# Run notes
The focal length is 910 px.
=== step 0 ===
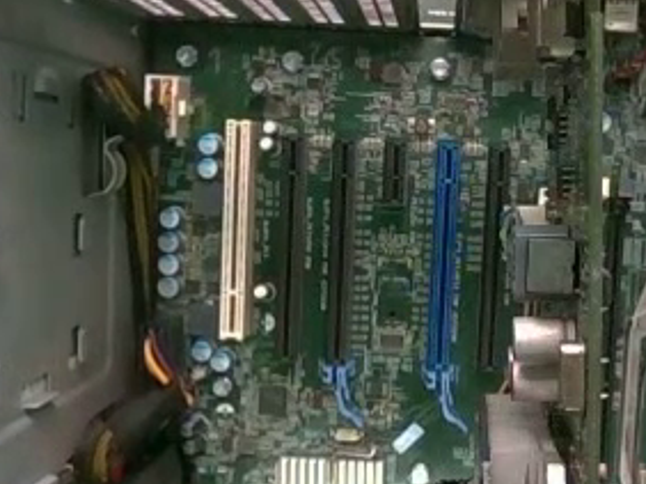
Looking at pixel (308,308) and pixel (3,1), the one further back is pixel (308,308).
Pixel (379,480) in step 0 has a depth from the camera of 369 mm.
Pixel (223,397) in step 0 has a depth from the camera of 377 mm.
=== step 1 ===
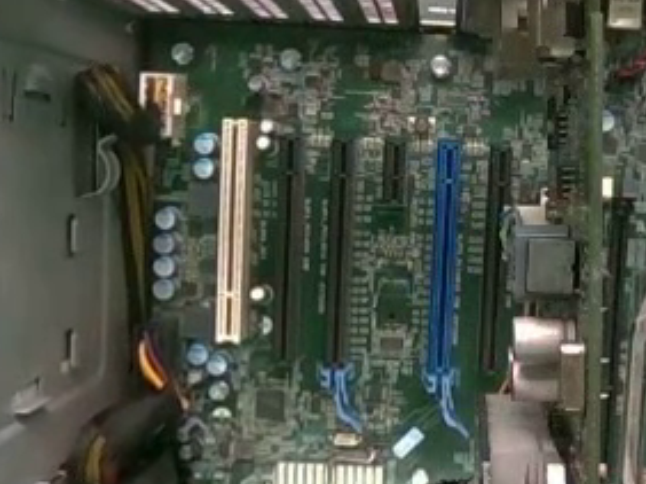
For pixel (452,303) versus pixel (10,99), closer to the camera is pixel (10,99).
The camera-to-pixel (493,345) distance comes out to 353 mm.
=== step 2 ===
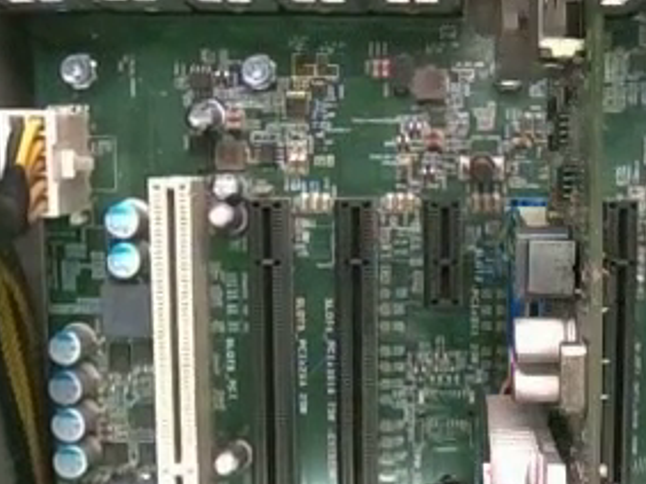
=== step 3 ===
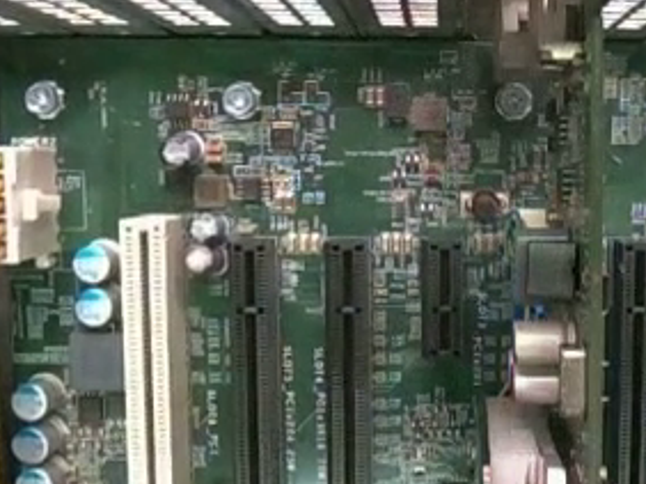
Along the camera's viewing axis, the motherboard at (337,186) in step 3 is 197 mm out.
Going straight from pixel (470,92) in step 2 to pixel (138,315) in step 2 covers 93 mm.
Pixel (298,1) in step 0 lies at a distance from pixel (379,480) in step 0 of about 190 mm.
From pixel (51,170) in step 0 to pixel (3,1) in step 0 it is 56 mm.
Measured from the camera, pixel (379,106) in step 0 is 362 mm away.
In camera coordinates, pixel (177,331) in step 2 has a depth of 212 mm.
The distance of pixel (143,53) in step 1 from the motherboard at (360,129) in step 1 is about 89 mm.
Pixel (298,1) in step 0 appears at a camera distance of 309 mm.
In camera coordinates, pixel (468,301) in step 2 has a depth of 214 mm.
